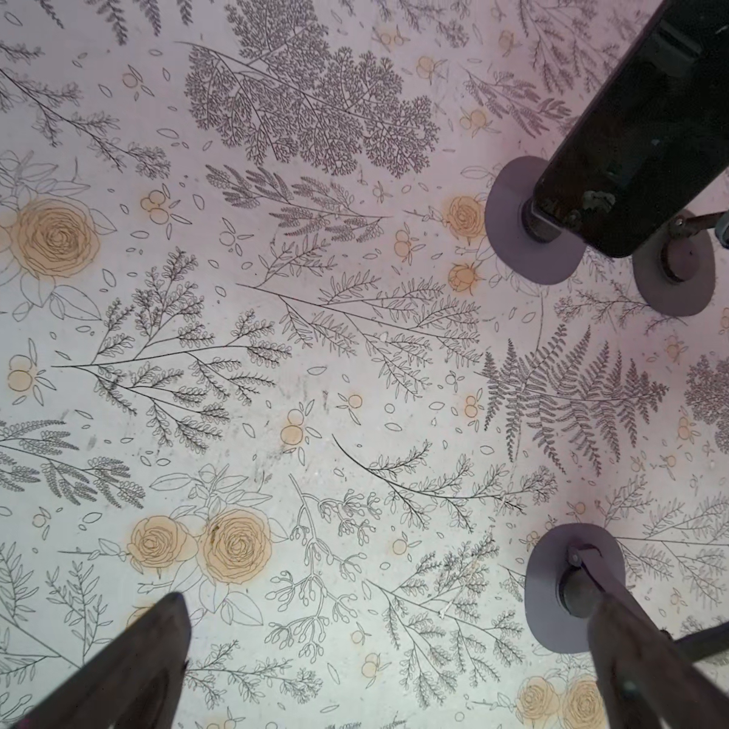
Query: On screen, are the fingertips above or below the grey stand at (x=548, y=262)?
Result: Below.
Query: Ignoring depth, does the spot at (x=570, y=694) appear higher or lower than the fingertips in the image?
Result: Lower.
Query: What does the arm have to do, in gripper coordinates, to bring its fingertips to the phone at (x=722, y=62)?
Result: Right: 14.2 cm, up: 12.3 cm, forward: 14.8 cm.
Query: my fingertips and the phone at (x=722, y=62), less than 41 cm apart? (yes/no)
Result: Yes.
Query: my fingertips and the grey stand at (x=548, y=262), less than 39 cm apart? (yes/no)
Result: Yes.
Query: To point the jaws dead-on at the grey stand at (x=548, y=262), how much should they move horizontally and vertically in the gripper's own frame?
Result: Right: 11.7 cm, up: 2.8 cm.
